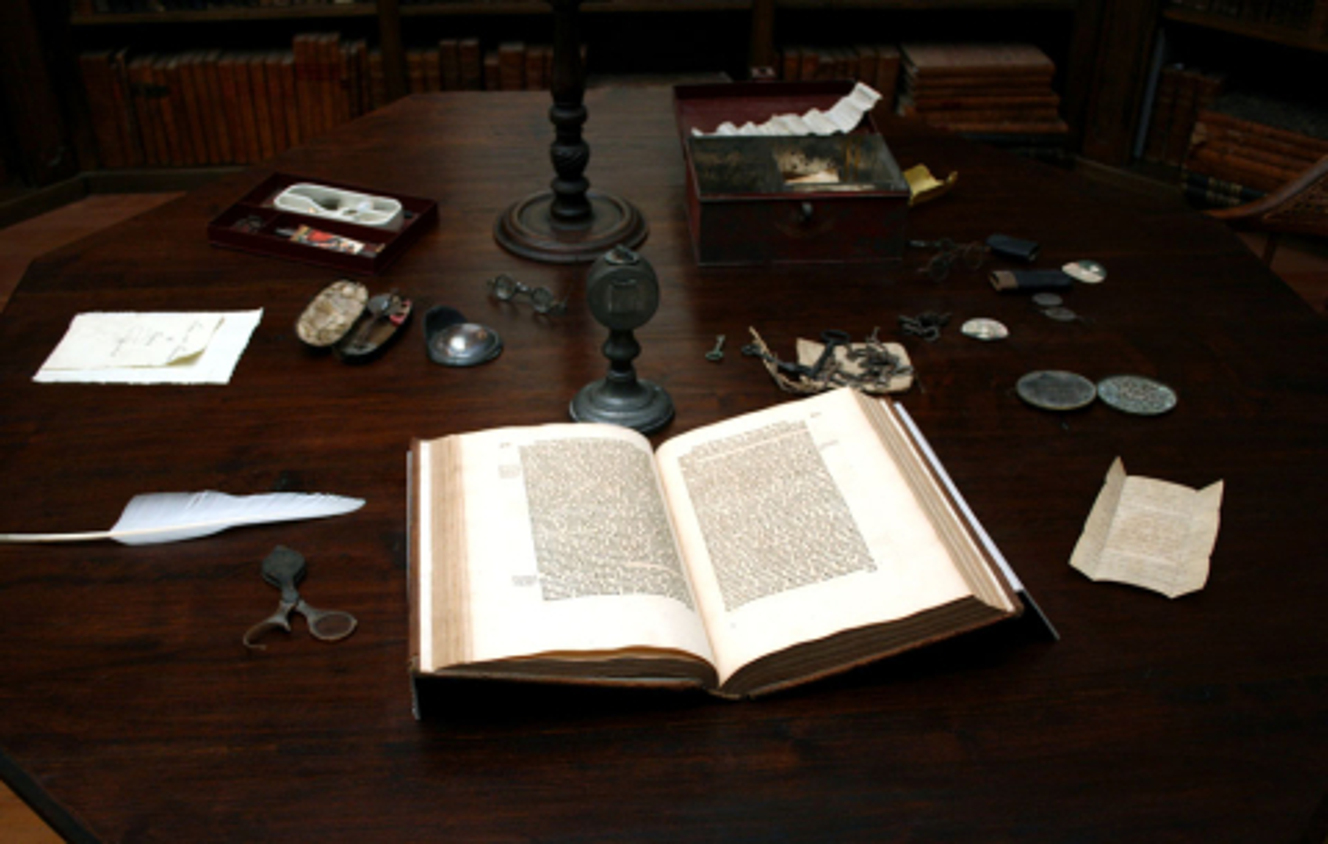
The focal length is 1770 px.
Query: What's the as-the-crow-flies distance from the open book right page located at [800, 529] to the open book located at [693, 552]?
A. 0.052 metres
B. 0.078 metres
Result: B
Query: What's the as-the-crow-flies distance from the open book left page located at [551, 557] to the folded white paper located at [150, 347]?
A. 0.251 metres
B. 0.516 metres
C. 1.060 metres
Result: B
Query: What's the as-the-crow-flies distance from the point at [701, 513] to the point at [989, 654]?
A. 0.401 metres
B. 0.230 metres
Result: B
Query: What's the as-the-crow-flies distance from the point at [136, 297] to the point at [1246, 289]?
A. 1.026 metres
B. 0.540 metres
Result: A
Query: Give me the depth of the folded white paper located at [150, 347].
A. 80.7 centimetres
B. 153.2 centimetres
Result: B
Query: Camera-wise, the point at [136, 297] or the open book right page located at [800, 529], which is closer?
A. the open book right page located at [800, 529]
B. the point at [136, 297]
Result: A
